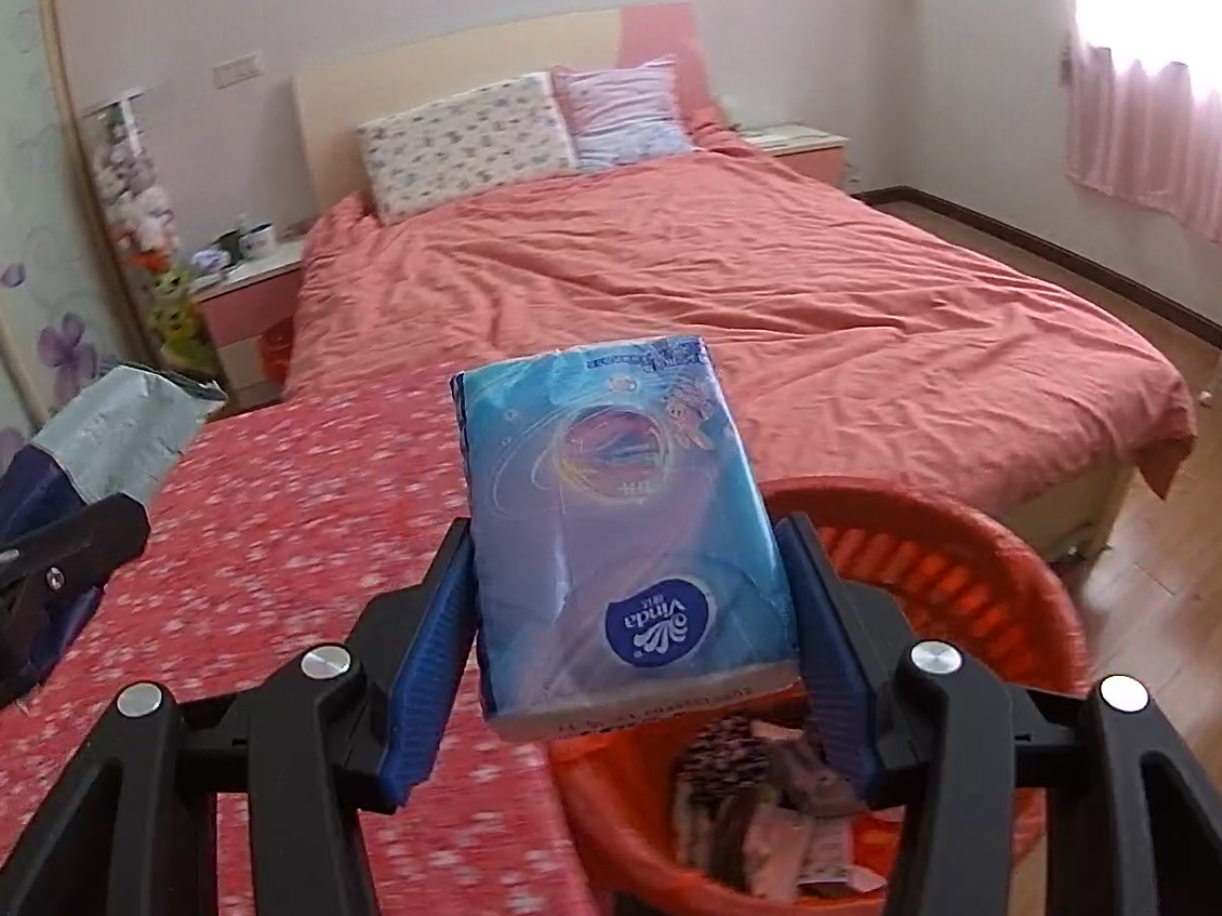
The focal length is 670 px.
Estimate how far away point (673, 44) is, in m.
2.248
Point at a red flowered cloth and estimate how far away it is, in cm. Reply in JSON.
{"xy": [296, 512], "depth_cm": 40.3}
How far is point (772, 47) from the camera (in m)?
2.464
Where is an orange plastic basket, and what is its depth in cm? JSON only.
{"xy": [969, 585], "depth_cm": 34.4}
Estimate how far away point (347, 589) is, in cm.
34.0
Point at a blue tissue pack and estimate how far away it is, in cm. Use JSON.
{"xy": [626, 560], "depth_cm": 10.2}
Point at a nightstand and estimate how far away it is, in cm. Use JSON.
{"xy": [819, 156], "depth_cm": 231.6}
